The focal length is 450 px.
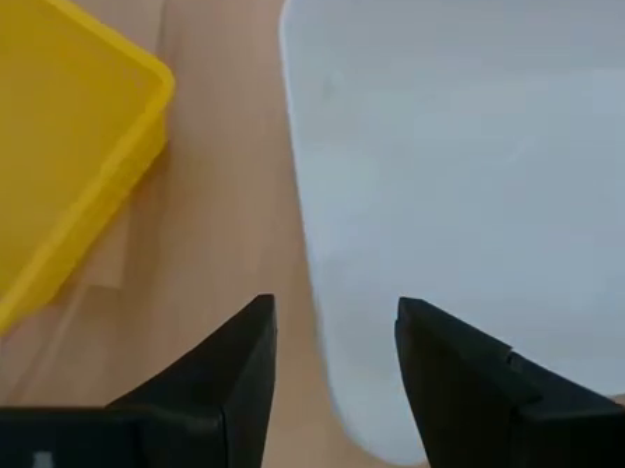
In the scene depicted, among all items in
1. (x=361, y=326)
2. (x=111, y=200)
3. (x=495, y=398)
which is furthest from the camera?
(x=361, y=326)

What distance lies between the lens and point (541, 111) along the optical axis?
0.216m

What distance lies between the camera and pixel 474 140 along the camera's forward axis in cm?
21.2

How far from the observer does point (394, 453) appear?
192 mm

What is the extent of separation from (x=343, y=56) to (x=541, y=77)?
0.314 ft

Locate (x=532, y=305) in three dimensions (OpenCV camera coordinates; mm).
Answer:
(98, 32, 204)

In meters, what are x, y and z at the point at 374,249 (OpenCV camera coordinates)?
(0.027, 0.007, 0.202)

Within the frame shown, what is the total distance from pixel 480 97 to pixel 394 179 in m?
0.058

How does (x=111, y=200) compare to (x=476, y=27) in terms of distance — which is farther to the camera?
(x=476, y=27)

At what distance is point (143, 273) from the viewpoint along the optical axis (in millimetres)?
193

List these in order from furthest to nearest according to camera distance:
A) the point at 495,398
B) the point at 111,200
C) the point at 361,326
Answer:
the point at 361,326
the point at 111,200
the point at 495,398

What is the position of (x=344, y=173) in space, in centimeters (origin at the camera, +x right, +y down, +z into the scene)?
(1.4, -2.7, 20.5)

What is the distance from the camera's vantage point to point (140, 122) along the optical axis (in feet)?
0.474

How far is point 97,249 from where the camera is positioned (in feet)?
0.633

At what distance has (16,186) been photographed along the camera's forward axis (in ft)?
0.627

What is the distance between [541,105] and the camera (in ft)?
0.710

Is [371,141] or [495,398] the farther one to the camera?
[371,141]

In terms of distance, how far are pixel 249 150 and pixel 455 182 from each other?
9.5cm

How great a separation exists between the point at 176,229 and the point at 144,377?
6.4 cm

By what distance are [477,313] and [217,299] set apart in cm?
11.4

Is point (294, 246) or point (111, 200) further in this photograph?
point (294, 246)

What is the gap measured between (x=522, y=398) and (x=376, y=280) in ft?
0.457

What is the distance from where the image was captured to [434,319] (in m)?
0.091
